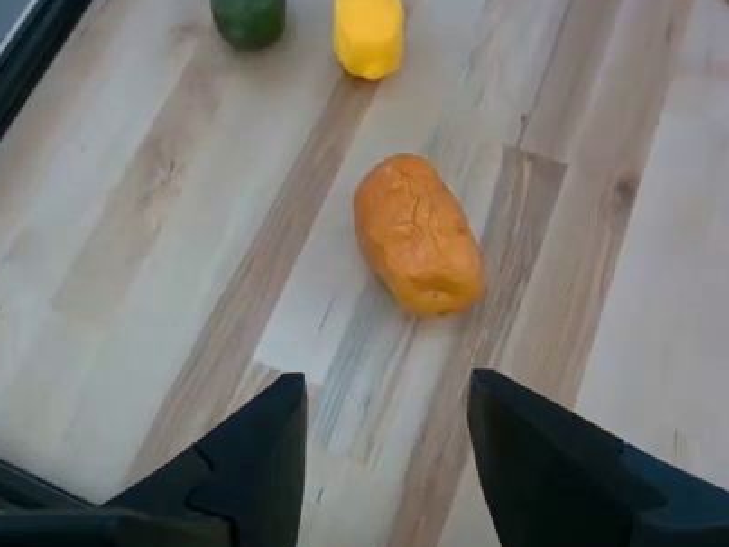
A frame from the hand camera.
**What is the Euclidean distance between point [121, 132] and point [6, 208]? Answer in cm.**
Straight line: 9.0 cm.

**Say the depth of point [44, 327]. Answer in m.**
It's 0.344 m away.

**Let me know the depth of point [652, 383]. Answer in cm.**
Depth: 32.6 cm.

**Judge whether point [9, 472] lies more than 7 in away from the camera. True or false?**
True.

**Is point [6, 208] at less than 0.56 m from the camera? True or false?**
True.

